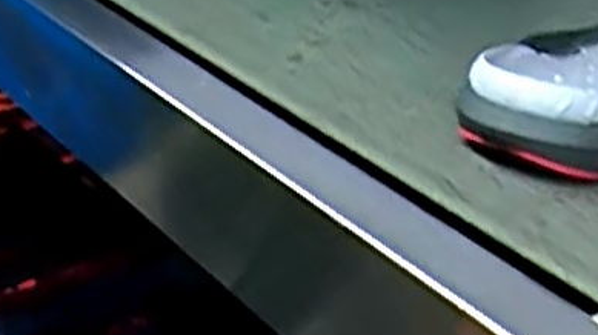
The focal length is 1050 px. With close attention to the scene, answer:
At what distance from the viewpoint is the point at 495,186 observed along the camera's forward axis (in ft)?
1.78

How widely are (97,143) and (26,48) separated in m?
0.08

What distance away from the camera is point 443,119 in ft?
1.99

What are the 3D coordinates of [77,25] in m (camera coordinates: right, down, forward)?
(-0.138, -0.089, 0.648)

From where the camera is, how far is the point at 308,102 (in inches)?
23.36

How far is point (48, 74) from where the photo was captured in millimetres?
686

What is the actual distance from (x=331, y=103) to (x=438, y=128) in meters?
0.06

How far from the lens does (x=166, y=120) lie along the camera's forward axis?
2.119ft

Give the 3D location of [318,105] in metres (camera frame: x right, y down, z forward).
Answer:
(0.011, -0.035, 0.595)

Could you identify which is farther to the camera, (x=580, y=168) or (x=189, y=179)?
(x=189, y=179)

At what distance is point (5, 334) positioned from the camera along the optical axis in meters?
1.12

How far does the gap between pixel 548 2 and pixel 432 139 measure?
24.7 cm

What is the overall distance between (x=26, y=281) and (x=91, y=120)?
24.47 inches

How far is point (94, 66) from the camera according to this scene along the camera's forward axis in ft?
2.11

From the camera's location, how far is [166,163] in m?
0.67

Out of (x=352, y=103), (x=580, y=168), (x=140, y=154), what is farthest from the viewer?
(x=140, y=154)

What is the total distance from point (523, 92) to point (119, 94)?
25.2 centimetres

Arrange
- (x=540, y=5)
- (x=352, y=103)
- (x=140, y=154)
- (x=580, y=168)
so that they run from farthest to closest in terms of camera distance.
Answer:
(x=540, y=5) → (x=140, y=154) → (x=352, y=103) → (x=580, y=168)

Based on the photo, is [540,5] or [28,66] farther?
[540,5]

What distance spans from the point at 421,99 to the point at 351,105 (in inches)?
1.89

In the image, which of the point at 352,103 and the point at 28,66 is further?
the point at 28,66

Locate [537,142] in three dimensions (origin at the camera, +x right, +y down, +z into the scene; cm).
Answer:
(11.8, -1.3, 53.2)

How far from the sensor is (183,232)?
0.69 metres
